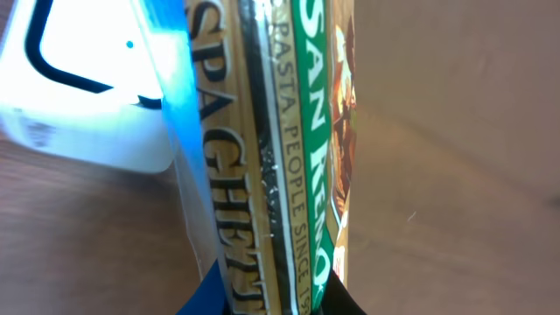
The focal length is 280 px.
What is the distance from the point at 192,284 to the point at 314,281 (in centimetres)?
16.2

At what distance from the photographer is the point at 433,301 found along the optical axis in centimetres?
32.6

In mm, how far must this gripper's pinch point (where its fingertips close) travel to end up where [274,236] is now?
36

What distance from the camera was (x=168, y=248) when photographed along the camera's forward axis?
0.654 feet

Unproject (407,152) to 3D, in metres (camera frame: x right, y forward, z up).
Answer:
(0.172, 0.375, 0.005)

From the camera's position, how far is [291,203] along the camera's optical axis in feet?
0.209

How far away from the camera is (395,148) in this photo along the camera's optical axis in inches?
14.34

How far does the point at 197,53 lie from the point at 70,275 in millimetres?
182

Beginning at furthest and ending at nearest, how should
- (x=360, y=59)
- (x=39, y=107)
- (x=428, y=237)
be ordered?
(x=428, y=237) > (x=360, y=59) > (x=39, y=107)

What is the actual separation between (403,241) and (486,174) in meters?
0.263

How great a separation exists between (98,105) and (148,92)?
0.025m

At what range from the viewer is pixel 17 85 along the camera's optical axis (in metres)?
0.129

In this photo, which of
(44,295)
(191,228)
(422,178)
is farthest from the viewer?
(422,178)

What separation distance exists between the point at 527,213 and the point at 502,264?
0.161 metres

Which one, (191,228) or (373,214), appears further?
(373,214)

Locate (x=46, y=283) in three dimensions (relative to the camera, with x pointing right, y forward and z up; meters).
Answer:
(-0.132, 0.161, -0.073)

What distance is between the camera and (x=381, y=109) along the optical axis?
36.6 cm

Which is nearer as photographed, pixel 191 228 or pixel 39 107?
pixel 39 107

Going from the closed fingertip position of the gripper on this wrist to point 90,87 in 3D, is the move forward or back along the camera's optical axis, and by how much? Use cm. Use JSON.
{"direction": "forward", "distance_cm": 4.6}

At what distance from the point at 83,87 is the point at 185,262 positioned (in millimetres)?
131

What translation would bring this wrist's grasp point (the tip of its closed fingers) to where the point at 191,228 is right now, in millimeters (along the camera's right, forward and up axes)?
(-64, 115, -19)

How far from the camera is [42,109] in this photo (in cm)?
13.4

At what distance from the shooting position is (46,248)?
165 millimetres

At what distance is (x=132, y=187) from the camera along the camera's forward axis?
0.647 feet

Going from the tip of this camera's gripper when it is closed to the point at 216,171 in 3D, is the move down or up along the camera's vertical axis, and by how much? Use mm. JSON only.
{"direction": "up", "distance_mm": 32}

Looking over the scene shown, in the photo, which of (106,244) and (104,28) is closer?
(104,28)

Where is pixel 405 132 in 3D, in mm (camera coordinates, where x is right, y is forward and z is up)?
(174, 385, 32)
